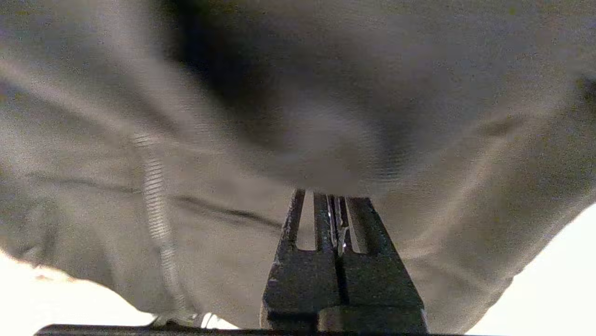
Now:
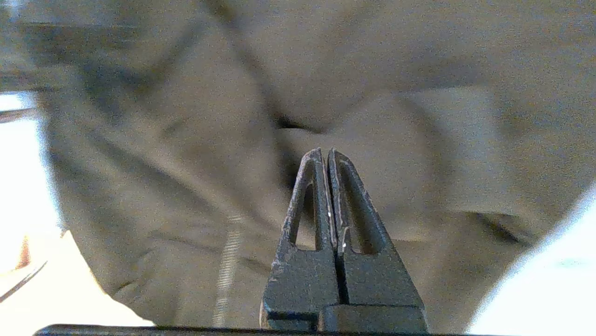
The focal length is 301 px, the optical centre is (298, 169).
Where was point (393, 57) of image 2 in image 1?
out of view
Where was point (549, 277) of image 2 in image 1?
out of view
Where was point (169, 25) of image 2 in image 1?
out of view
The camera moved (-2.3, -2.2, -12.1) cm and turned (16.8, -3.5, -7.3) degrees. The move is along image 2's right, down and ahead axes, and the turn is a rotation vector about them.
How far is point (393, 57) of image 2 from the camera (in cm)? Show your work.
Match in image 1: out of view, so can't triangulate
Depth ≈ 19.8 cm
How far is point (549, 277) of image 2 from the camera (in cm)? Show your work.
Match in image 1: out of view, so can't triangulate
Depth ≈ 22.6 cm
